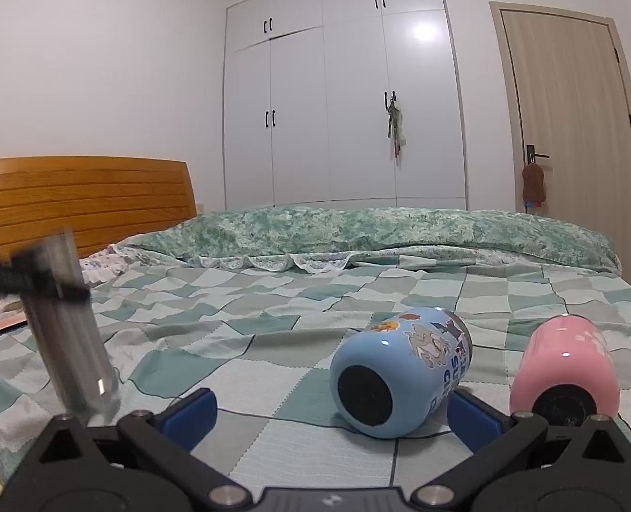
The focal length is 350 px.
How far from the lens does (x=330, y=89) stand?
87.85 inches

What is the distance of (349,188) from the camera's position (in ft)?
7.432

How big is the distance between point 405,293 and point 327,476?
0.513m

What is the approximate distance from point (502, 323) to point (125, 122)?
2140mm

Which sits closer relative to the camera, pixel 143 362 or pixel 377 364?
pixel 377 364

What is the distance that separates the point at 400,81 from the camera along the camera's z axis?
2038 millimetres

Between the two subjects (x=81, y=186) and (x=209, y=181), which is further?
(x=209, y=181)

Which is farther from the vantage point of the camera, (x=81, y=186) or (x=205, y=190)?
(x=205, y=190)

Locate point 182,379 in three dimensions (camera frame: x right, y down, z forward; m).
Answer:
(-0.142, 0.126, 0.338)

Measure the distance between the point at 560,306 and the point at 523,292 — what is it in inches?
5.02

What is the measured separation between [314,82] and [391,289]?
2.042 metres

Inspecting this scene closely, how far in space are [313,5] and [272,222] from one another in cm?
200.5

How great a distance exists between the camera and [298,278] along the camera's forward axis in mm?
909

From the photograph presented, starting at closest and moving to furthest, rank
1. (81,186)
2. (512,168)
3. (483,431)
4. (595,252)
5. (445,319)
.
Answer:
(483,431), (445,319), (595,252), (81,186), (512,168)

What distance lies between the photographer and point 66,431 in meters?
0.067

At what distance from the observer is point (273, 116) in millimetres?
2429

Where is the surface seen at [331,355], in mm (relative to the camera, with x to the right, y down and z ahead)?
(18, 113, 394)

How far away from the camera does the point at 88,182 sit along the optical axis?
4.896ft

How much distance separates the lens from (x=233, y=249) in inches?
47.93

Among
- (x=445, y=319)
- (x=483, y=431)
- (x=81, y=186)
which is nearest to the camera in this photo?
(x=483, y=431)

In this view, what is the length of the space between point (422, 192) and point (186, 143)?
1.605m

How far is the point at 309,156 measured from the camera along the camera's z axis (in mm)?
2352

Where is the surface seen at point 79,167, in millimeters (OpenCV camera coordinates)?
(-1176, -490, 1449)
